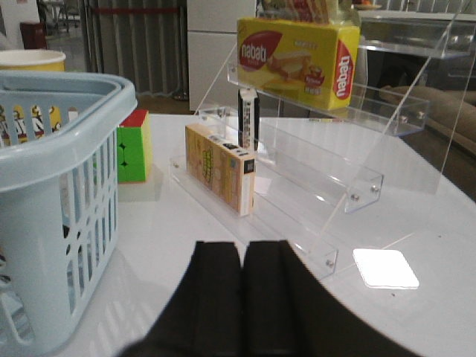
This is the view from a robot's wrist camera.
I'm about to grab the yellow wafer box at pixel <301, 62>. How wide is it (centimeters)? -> Approximately 9.6 cm.
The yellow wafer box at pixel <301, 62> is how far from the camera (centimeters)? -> Approximately 45.7 cm.
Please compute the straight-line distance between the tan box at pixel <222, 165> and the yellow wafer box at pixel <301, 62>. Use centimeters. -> Approximately 16.6 cm.
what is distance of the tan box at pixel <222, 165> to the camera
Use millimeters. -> Approximately 494 mm.
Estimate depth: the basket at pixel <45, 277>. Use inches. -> Approximately 10.2 in.
